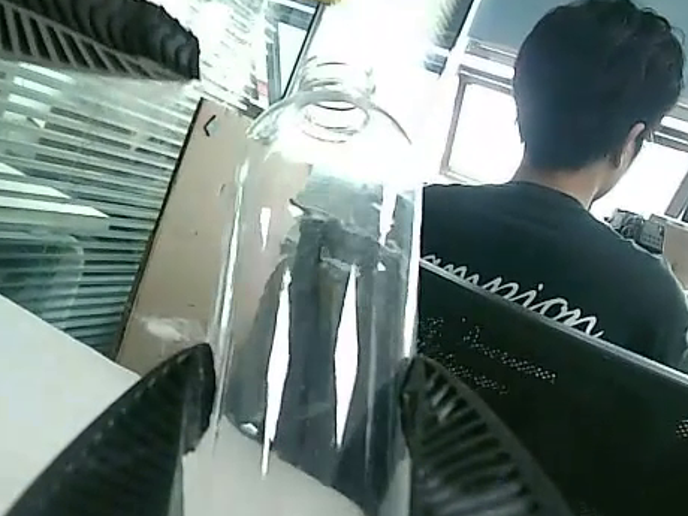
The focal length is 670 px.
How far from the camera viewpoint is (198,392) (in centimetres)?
12.0

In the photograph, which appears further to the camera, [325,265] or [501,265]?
[501,265]

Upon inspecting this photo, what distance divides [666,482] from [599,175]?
0.425m

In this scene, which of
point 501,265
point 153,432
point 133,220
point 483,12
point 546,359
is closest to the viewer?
point 153,432

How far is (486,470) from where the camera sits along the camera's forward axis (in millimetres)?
99

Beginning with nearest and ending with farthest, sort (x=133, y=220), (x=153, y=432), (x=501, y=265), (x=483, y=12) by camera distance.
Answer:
(x=153, y=432)
(x=501, y=265)
(x=133, y=220)
(x=483, y=12)

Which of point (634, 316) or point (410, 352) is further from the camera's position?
point (634, 316)

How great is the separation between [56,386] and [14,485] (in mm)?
143

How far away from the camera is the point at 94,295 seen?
1464 millimetres

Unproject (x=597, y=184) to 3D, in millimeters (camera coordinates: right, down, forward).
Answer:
(332, -96, 901)

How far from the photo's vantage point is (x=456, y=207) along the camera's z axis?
88.9 cm

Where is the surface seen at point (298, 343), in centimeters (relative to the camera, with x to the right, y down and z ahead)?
(-0.9, 1.6, 12.9)

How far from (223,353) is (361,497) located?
37mm

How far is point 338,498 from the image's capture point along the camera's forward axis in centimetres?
12.1

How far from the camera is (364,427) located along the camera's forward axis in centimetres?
12.5

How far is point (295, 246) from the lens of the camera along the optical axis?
0.445 feet

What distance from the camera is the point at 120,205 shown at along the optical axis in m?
1.417

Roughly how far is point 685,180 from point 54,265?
186.0 cm

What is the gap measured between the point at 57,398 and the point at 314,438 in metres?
0.436

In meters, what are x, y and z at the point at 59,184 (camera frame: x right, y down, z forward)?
(-0.536, -0.138, 1.253)

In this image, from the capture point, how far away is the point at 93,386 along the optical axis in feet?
1.771

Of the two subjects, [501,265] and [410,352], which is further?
[501,265]

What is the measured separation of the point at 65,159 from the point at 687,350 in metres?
1.062
